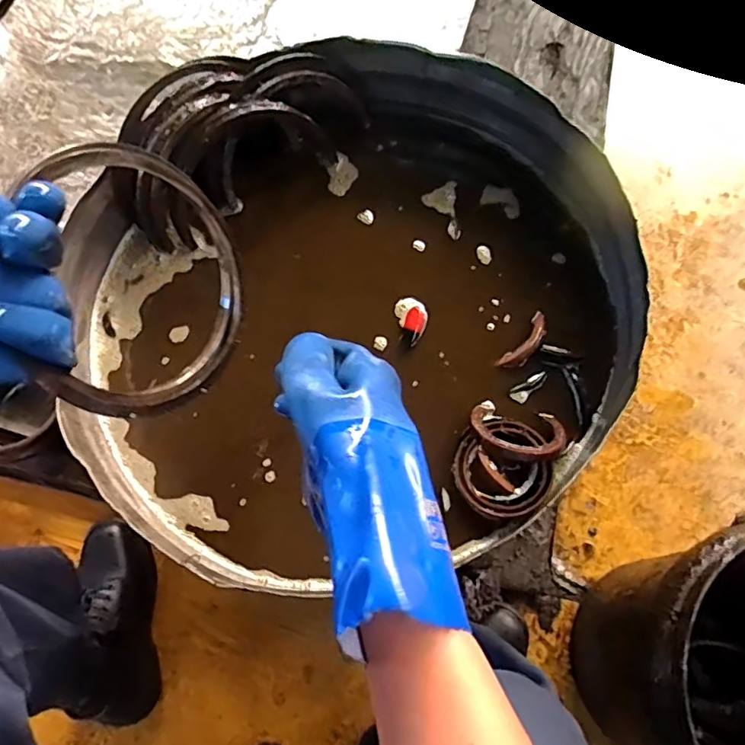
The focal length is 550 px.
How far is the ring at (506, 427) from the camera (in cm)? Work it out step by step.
Edge pixels: (469, 425), (567, 443)
Actual size ≈ 9.1 cm
Size in the image = √((567 - 469)² + (443 - 425)²) = 100 px
Depth = focal length × actual size / size in the image = 550 × 9.1 / 100 = 50.0 cm
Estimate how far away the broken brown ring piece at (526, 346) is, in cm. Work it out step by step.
Edge pixels: (543, 313), (498, 367)
Actual size ≈ 6.9 cm
Size in the image = √((543 - 498)² + (367 - 313)²) = 70 px
Depth = focal length × actual size / size in the image = 550 × 6.9 / 70 = 54.2 cm
